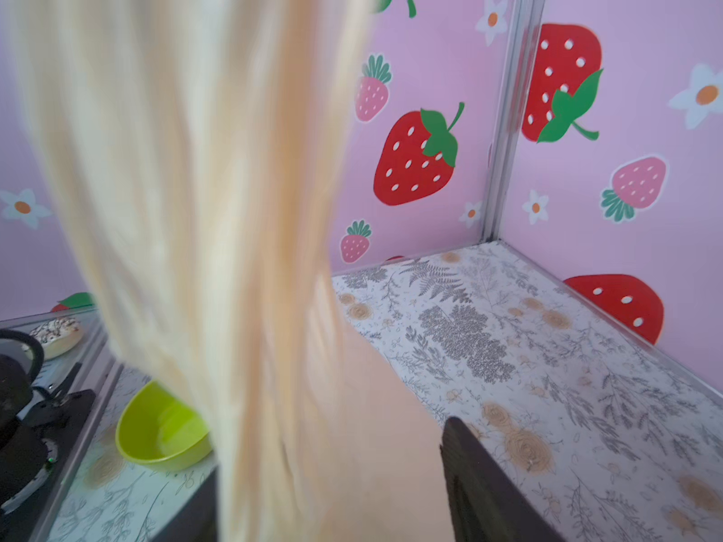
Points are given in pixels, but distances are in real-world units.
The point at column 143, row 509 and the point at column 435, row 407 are 31.6 cm apart.
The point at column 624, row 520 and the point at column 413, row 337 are 26.6 cm apart.
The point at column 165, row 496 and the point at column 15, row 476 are 14.2 cm apart.
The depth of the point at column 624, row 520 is 27.5 cm.
